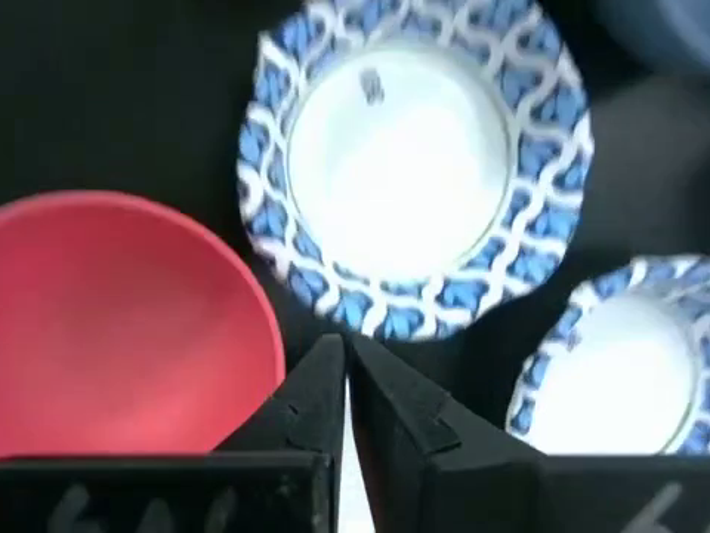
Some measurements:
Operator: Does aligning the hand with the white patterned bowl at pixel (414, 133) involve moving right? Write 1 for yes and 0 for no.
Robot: 1
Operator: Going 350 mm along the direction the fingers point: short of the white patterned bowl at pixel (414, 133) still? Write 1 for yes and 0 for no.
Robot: 0
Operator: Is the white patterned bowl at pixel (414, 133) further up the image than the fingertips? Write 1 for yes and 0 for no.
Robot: 1
